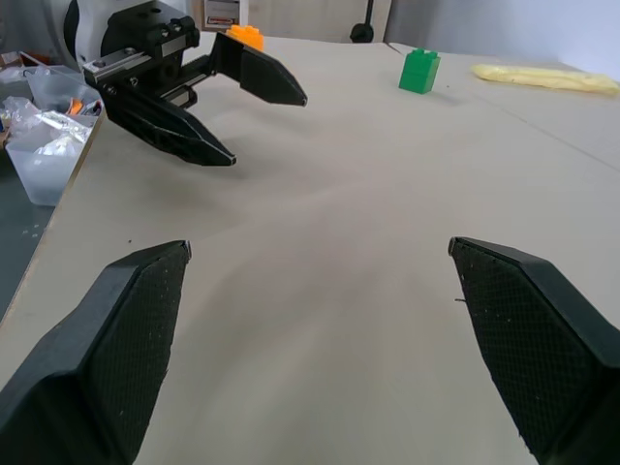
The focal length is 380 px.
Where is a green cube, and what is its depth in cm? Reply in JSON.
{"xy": [418, 73], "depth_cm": 42.9}
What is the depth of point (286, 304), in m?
0.149
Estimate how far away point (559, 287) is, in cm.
6.9
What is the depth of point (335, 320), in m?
0.145
